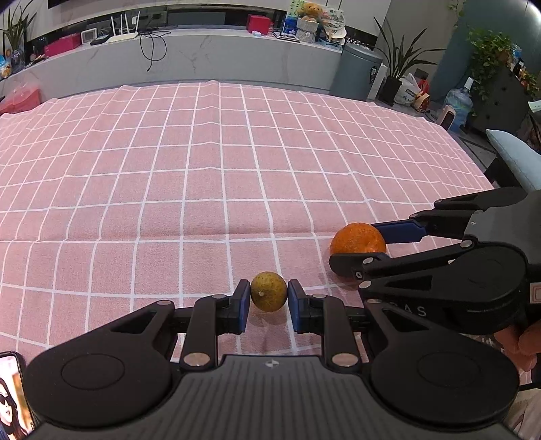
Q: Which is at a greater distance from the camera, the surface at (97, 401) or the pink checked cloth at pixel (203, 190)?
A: The pink checked cloth at pixel (203, 190).
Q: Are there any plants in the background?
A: Yes, there are green plants in the background.
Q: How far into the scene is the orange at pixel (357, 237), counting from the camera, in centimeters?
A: 18.8 centimetres.
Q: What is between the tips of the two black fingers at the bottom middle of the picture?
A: It is a small, round, yellow-brown fruit.
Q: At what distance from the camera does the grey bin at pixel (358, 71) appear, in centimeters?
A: 122.4 centimetres.
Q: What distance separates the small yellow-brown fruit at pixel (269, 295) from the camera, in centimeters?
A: 15.4 centimetres.
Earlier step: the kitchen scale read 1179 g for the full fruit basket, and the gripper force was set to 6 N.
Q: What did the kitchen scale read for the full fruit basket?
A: The kitchen scale read 1179 g.
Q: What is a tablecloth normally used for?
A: It is used to cover and protect a table.
